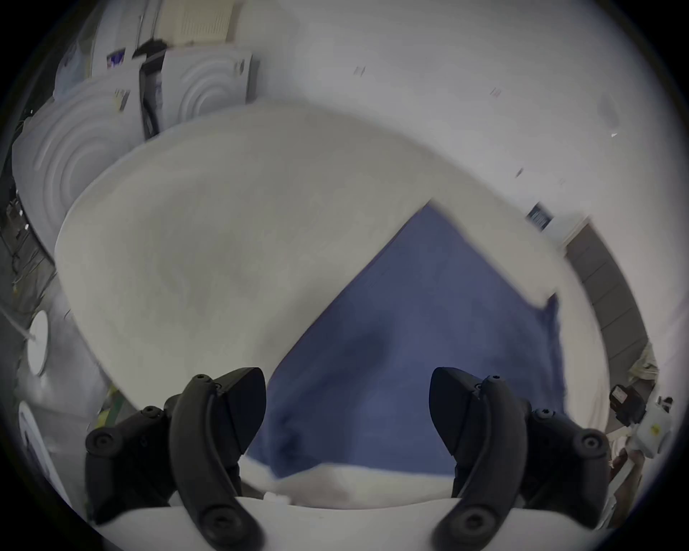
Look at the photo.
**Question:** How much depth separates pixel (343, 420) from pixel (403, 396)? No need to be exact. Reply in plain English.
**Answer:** By about 3 cm.

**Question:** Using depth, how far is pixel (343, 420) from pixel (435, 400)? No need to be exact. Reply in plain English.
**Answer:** 12 cm or so.

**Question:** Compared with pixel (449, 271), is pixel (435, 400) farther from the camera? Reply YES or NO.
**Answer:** NO.

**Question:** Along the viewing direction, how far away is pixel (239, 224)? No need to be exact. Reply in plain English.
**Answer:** Around 26 cm.

